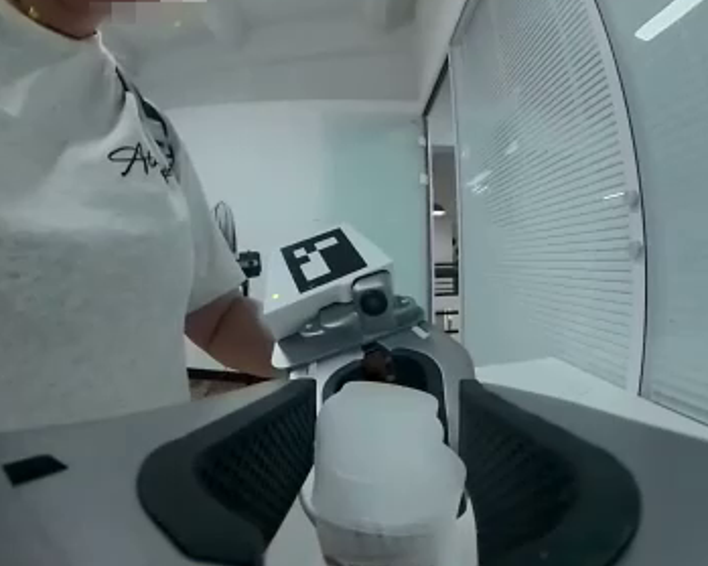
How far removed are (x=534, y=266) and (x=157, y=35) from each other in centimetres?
354.6

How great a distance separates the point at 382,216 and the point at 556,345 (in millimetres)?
1765

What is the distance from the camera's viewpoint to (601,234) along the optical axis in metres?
0.52

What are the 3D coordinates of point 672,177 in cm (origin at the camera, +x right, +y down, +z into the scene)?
(51.7, -15.3, 32.7)

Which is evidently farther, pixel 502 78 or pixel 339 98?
pixel 339 98

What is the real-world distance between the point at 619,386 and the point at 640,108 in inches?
21.21

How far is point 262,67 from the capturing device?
2256 millimetres

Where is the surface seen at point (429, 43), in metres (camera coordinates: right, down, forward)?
(0.501, -1.677, 1.719)

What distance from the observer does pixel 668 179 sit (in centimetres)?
33.7

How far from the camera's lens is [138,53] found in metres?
2.29

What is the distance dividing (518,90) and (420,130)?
158.1 centimetres

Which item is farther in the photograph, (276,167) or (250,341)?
(276,167)

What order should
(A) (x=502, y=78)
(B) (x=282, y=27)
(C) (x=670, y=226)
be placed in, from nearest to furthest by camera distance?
(C) (x=670, y=226) < (A) (x=502, y=78) < (B) (x=282, y=27)

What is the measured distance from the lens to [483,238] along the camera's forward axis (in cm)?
119.7

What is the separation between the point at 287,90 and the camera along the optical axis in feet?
7.42

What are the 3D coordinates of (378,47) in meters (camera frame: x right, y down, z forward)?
(0.171, -2.055, 2.214)

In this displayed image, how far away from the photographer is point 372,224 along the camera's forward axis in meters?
2.32

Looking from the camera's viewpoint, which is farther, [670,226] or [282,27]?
[282,27]

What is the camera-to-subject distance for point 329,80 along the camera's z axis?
2243mm

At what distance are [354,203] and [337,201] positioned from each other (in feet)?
0.42

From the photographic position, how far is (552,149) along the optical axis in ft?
2.16

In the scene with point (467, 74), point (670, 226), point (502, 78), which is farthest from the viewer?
point (467, 74)

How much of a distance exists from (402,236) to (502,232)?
132.0 cm
